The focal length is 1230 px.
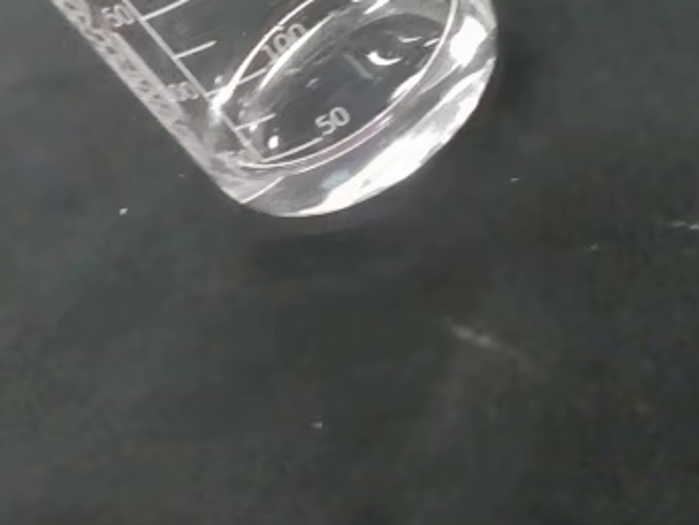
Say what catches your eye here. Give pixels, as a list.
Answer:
- graduated beaker [282,23]

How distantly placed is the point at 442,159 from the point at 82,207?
3.71 inches

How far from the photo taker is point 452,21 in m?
0.220

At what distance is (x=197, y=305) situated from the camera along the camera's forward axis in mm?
233

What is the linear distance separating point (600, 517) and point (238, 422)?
6.9cm

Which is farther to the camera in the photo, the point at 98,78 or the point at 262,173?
the point at 98,78

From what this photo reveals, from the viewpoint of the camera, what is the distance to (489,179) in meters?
0.212

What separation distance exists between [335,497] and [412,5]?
86mm

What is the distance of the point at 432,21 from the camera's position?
8.53 inches

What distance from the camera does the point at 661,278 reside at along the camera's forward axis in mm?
180

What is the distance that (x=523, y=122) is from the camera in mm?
217

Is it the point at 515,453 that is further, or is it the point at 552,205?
the point at 552,205

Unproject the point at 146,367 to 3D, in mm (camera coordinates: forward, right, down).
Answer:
(229, -38, 20)

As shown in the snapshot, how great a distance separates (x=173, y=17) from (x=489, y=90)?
0.060m

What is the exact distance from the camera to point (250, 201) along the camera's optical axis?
23.4 centimetres

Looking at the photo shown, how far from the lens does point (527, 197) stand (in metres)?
0.205

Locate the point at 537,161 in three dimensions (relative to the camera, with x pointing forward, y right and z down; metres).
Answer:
(0.209, 0.032, -0.017)

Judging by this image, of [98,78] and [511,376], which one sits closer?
[511,376]
